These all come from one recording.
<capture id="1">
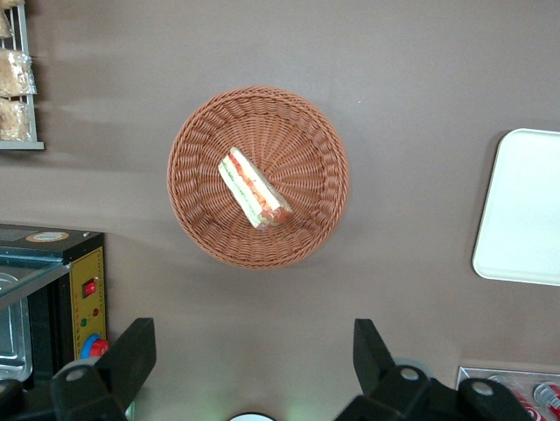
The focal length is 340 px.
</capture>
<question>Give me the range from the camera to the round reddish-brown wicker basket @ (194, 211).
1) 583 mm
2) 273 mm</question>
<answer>1</answer>
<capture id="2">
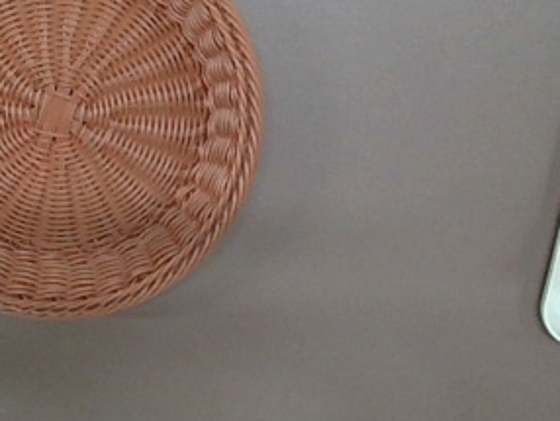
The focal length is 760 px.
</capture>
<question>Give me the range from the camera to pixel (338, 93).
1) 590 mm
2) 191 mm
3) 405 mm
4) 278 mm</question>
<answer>1</answer>
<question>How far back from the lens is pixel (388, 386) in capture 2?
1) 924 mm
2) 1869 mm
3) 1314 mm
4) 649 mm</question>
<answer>4</answer>
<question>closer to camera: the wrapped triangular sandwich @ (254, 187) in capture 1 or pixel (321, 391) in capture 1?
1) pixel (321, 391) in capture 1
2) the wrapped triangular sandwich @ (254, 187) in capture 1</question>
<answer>2</answer>
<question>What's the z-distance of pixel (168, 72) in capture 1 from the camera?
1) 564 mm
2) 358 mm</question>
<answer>1</answer>
